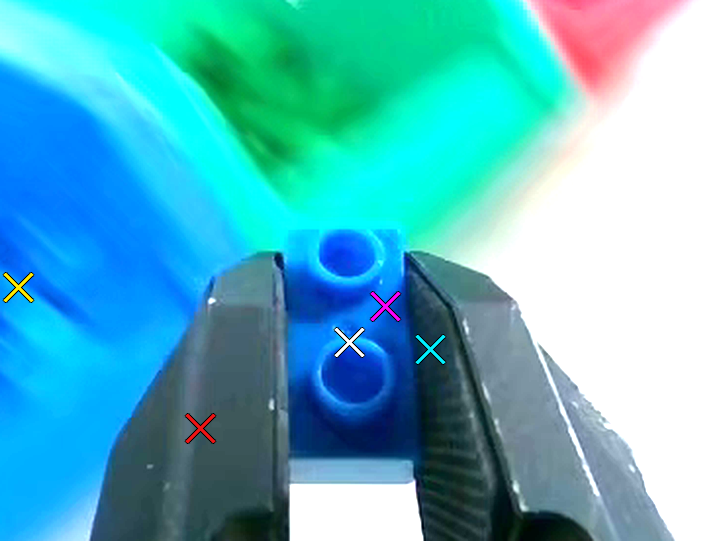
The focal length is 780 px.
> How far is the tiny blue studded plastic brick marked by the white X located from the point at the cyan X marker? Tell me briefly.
roughly 9 millimetres
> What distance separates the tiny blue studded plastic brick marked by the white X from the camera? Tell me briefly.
84 millimetres from the camera.
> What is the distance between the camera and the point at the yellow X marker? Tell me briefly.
It's 196 millimetres away.
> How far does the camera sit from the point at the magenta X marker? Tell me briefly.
The depth is 90 millimetres.
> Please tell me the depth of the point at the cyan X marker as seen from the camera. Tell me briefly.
It's roughly 81 millimetres from the lens.
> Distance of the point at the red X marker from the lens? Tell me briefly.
64 millimetres or so.
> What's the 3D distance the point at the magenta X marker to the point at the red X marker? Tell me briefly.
32 millimetres
